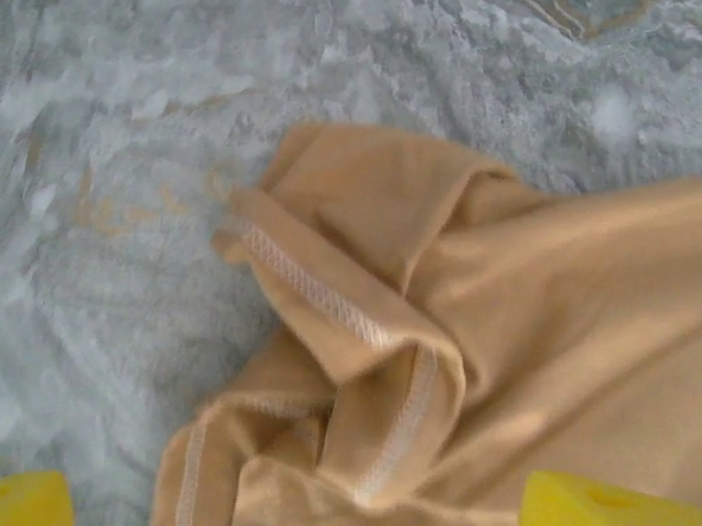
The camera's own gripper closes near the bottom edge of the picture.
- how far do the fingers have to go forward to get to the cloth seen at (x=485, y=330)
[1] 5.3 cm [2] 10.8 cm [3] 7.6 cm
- [3]
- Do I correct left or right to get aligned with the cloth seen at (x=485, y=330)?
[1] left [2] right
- [2]
